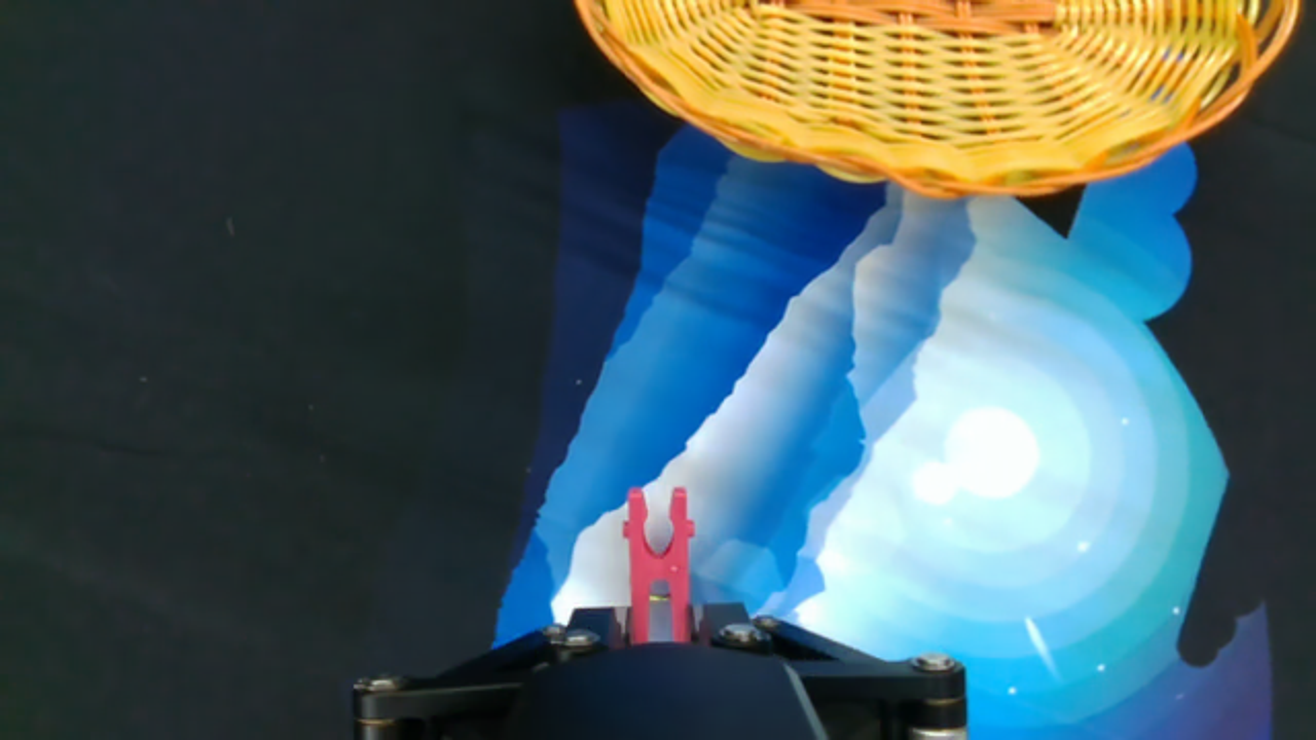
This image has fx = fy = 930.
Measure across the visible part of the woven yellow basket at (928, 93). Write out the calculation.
Physical size ≈ 17.0 cm
Opposite edges: (650, 98), (1245, 98)
Size in pixels = 1245 - 650 = 595 px
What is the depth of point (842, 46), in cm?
30.4
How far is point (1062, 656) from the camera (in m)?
0.295
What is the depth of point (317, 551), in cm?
29.3
